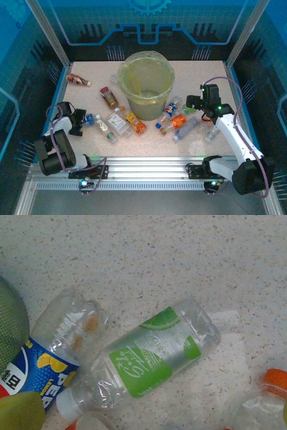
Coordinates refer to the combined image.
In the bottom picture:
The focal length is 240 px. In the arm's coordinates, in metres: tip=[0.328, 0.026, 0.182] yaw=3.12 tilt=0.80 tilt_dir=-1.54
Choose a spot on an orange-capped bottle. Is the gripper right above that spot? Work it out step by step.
Orange-capped bottle: at (257, 423)
Where the gripper would land: (171, 400)
Offset right in the image ≈ 0.072 m
Offset up in the image ≈ -0.018 m
Image right, in the arm's axes = (cos(yaw), sin(yaw)) = (cos(3.12), sin(3.12)) = (-1.000, 0.022)
Image up, in the arm's axes = (-sin(yaw), cos(yaw)) = (-0.022, -1.000)
Move = offset right × image right + offset up × image up = 0.072 × (-1.000, 0.022) + (-0.018) × (-0.022, -1.000) = (-0.072, 0.020) m
Goal = tip + move = (0.328, 0.026) + (-0.072, 0.020) = (0.256, 0.046) m
Length of the move = √((-0.072)² + 0.020²) = 0.075 m
Lined up (within 0.02 m)? 0.075 ≥ 0.02, so no
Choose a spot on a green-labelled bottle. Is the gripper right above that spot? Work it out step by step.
Green-labelled bottle: at (155, 357)
Where the gripper would land: (171, 400)
Offset right in the image ≈ -0.012 m
Offset up in the image ≈ 0.036 m
Image right, in the arm's axes = (cos(yaw), sin(yaw)) = (cos(3.12), sin(3.12)) = (-1.000, 0.022)
Image up, in the arm's axes = (-sin(yaw), cos(yaw)) = (-0.022, -1.000)
Move = offset right × image right + offset up × image up = -0.012 × (-1.000, 0.022) + 0.036 × (-0.022, -1.000) = (0.011, -0.036) m
Goal = tip + move = (0.328, 0.026) + (0.011, -0.036) = (0.339, -0.010) m
Length of the move = √(0.011² + (-0.036)²) = 0.038 m
Lined up (within 0.02 m)? 0.038 ≥ 0.02, so no
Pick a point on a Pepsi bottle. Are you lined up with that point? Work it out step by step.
Pepsi bottle: at (40, 360)
Where the gripper would land: (171, 400)
Offset right in the image ≈ -0.116 m
Offset up in the image ≈ 0.035 m
Image right, in the arm's axes = (cos(yaw), sin(yaw)) = (cos(3.12), sin(3.12)) = (-1.000, 0.022)
Image up, in the arm's axes = (-sin(yaw), cos(yaw)) = (-0.022, -1.000)
Move = offset right × image right + offset up × image up = -0.116 × (-1.000, 0.022) + 0.035 × (-0.022, -1.000) = (0.115, -0.038) m
Goal = tip + move = (0.328, 0.026) + (0.115, -0.038) = (0.443, -0.012) m
Length of the move = √(0.115² + (-0.038)²) = 0.121 m
Lined up (within 0.02 m)? 0.121 ≥ 0.02, so no
